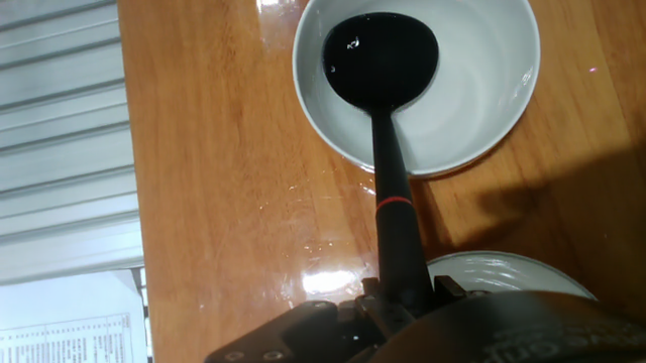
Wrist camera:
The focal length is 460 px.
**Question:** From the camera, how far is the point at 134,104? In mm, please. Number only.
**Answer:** 454

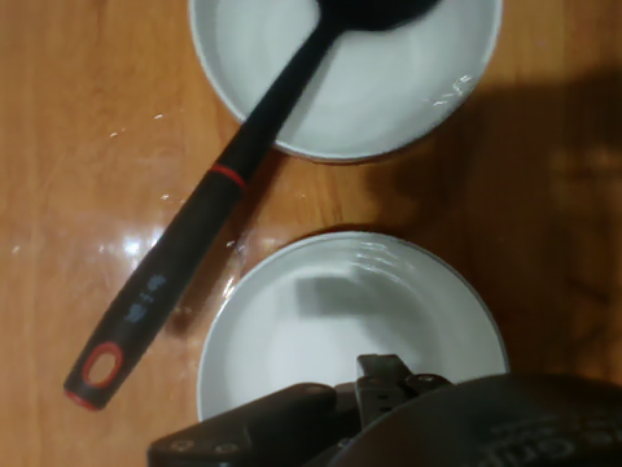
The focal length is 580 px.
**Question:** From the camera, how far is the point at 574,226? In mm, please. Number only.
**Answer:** 439

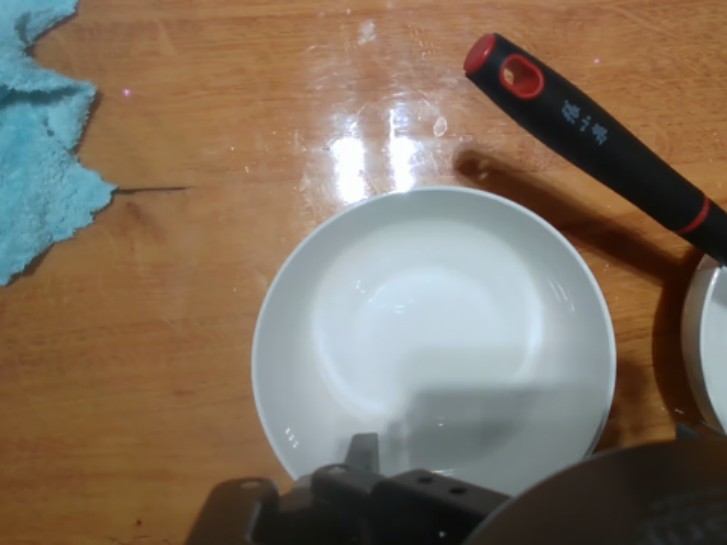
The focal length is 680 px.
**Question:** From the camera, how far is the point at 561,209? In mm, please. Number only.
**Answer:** 420

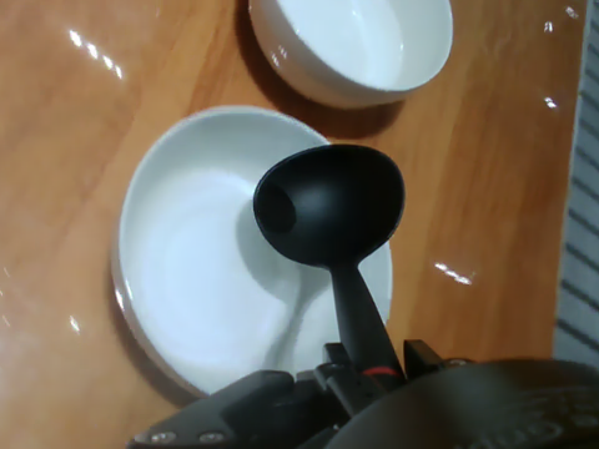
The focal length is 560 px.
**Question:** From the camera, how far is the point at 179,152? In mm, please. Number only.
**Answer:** 359

